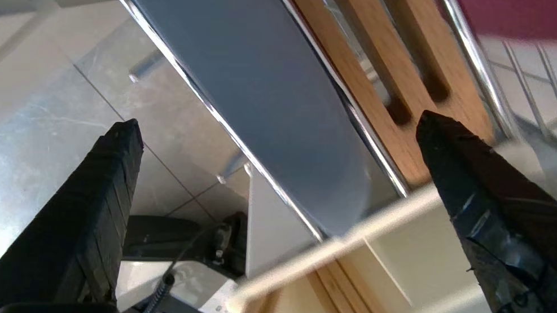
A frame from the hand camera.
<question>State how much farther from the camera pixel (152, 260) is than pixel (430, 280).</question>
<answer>The distance from the camera to pixel (152, 260) minus the distance to pixel (430, 280) comes out to 15.9 in.</answer>
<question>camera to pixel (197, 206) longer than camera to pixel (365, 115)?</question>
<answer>Yes</answer>
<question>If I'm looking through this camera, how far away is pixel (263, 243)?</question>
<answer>Pixel (263, 243) appears at a camera distance of 8.6 in.</answer>
